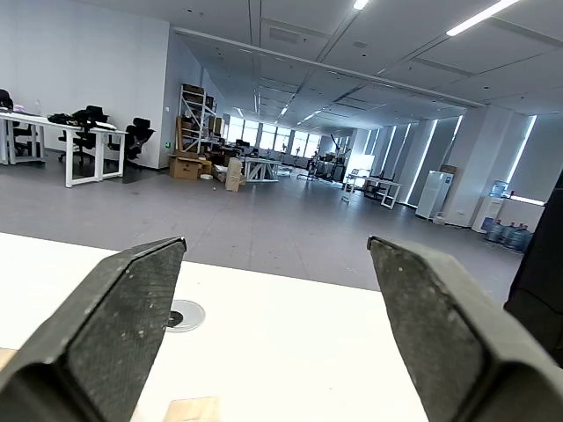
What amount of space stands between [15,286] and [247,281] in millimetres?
286

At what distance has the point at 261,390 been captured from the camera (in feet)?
0.81

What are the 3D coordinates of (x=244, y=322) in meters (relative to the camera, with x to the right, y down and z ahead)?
(-0.040, 0.116, 0.331)

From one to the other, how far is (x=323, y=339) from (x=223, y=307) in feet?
0.44

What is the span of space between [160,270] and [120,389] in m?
0.03

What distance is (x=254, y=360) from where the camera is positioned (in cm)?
27.9

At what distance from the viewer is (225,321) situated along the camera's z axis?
32.7 centimetres

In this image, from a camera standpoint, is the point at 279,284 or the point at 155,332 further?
the point at 279,284

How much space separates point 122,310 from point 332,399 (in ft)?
0.83

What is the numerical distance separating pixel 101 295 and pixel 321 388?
26.2cm

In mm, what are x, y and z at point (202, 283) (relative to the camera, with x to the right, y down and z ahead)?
(-111, 82, 397)

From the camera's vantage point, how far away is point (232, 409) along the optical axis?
0.23m

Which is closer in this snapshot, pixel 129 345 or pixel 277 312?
pixel 129 345

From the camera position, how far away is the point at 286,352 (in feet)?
0.98

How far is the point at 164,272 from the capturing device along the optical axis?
0.283 ft

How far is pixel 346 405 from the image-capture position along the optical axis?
25.1cm

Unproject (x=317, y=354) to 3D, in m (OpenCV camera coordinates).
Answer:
(0.045, 0.143, 0.303)

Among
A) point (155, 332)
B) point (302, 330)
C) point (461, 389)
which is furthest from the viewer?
point (302, 330)

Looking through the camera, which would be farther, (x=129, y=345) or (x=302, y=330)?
(x=302, y=330)

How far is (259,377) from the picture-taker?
25.9cm

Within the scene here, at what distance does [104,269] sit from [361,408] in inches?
10.71

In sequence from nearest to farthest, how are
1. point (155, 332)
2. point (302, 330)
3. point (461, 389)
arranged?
point (461, 389), point (155, 332), point (302, 330)

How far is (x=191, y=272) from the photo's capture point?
41.9 centimetres
